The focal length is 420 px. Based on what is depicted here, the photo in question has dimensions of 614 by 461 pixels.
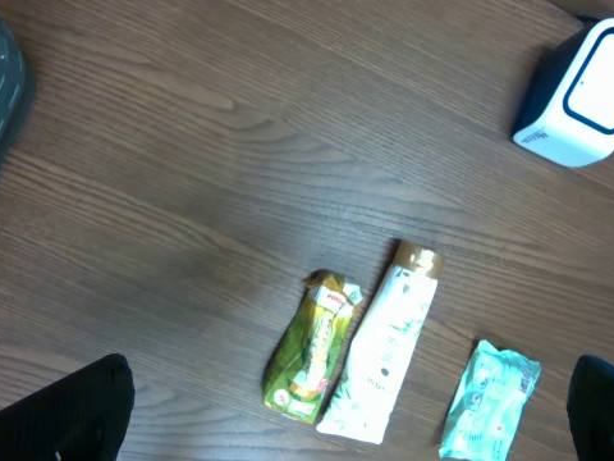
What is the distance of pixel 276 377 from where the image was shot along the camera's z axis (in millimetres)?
390

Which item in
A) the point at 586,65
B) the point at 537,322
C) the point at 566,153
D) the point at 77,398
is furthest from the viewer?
the point at 537,322

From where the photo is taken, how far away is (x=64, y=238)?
0.402 m

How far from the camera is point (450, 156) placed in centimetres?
43.6

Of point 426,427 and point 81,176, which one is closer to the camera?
point 81,176

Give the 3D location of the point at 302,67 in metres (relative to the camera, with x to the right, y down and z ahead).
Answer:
(-0.004, -0.163, 0.418)

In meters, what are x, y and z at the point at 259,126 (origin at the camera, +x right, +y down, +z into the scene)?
(-0.046, -0.103, 0.416)

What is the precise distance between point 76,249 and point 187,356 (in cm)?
14.4

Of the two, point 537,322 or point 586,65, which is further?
point 537,322

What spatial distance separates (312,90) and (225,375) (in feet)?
0.978

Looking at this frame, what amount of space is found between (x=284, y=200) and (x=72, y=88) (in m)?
0.218

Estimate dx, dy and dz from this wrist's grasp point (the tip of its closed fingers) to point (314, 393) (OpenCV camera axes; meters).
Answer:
(-0.001, 0.116, 0.287)

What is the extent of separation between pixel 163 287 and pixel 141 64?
211 millimetres

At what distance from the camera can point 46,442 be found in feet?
0.233

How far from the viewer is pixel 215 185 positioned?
414 mm

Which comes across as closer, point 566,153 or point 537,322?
point 566,153

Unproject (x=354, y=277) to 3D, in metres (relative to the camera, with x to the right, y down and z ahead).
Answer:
(0.051, 0.049, 0.430)

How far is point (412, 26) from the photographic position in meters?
0.428

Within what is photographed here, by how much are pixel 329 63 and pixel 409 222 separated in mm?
183

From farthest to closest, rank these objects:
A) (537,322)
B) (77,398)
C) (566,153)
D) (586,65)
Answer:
1. (537,322)
2. (566,153)
3. (586,65)
4. (77,398)

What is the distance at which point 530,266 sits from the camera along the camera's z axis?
449 millimetres

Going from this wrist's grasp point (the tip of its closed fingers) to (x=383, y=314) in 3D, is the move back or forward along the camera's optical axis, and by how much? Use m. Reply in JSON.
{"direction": "forward", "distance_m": 0.306}

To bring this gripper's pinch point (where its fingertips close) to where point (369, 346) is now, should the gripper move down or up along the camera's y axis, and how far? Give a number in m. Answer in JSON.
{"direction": "down", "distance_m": 0.080}

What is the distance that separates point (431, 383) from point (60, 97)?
463 millimetres

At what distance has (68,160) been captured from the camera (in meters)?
0.400

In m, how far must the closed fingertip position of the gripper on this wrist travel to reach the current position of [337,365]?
0.354

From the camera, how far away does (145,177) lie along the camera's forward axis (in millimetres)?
407
